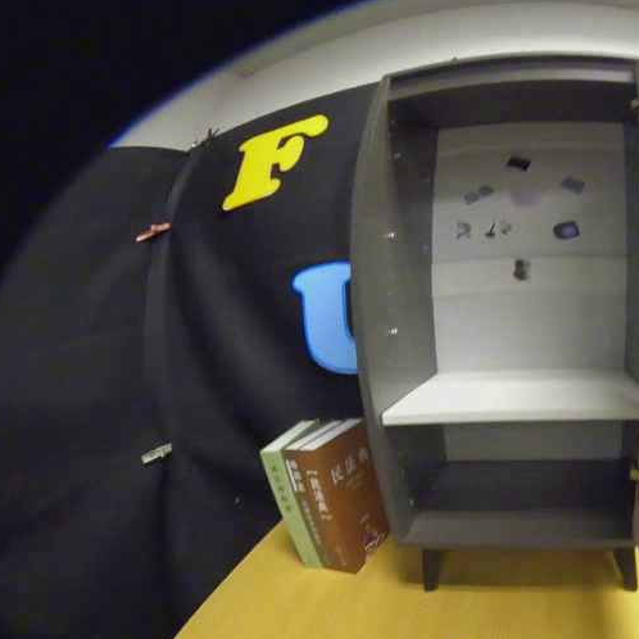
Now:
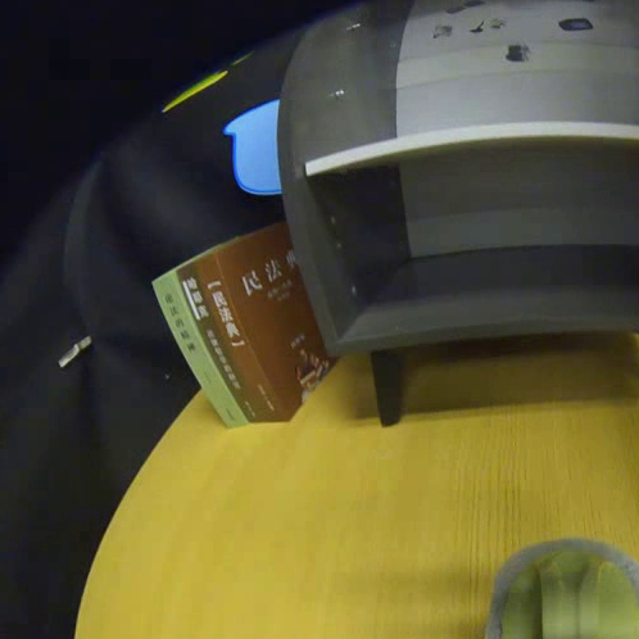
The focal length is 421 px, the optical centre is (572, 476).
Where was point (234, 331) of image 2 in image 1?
[323, 508]
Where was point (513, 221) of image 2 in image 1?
[524, 439]
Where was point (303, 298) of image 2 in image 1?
[374, 490]
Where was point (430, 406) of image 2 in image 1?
[459, 579]
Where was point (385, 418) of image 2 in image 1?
[427, 585]
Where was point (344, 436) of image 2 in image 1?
[396, 594]
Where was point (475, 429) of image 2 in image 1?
[486, 602]
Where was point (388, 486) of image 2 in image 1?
[427, 634]
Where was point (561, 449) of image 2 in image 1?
[540, 621]
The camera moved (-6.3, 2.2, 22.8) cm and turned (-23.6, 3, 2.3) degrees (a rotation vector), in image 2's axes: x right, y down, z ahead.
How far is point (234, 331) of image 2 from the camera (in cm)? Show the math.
Match in image 1: (323, 508)
Lens distortion: too large to triangulate
Depth by eye: about 32.4 cm
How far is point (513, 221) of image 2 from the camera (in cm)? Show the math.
Match in image 1: (524, 439)
Lens distortion: too large to triangulate
Depth by eye: about 51.3 cm
